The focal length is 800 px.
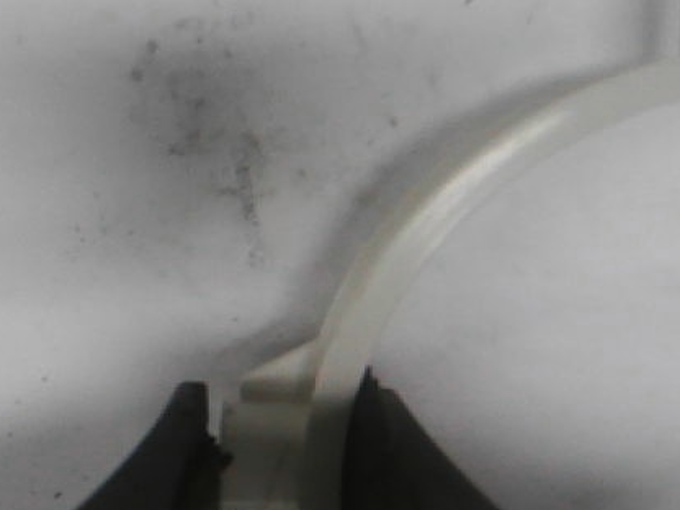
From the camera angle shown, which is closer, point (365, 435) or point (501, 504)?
point (365, 435)

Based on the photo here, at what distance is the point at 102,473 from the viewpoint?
13.1 cm

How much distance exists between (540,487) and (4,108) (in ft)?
0.362

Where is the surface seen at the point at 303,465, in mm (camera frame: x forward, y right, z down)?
(123, -6, 32)

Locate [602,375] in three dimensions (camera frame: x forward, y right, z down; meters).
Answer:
(0.144, 0.046, 0.021)

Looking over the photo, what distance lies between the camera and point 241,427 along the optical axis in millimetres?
122

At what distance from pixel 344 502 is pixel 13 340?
0.059m

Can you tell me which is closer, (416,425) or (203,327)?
(416,425)

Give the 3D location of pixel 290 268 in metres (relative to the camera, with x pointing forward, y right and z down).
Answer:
(0.133, -0.008, 0.002)

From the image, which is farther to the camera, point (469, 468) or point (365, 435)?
point (469, 468)

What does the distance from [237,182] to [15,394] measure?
5.0cm

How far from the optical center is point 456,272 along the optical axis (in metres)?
0.137

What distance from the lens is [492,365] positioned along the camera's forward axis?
0.140m

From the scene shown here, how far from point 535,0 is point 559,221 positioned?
0.037 metres

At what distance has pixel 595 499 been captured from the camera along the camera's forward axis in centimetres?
14.6

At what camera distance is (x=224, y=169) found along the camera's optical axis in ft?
0.424

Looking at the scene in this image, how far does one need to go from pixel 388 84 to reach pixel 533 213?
33mm

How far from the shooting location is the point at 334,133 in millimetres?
132

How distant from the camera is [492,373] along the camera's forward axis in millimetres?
140

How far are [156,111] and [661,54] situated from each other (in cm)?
8.4

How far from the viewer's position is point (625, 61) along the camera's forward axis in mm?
138
